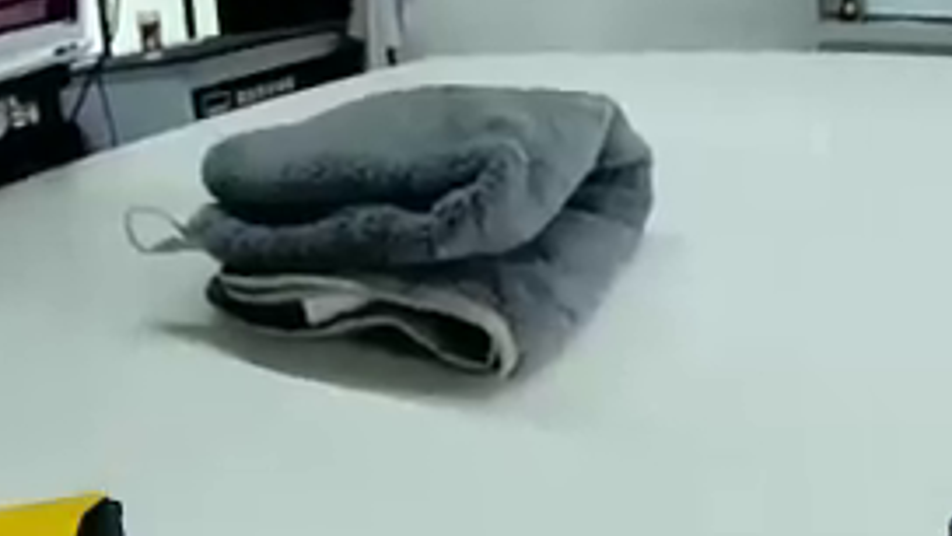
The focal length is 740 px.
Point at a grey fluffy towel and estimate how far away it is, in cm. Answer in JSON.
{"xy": [456, 218], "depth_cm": 24.7}
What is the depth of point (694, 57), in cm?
112.3
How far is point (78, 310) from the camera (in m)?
0.342
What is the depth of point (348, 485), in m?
0.205
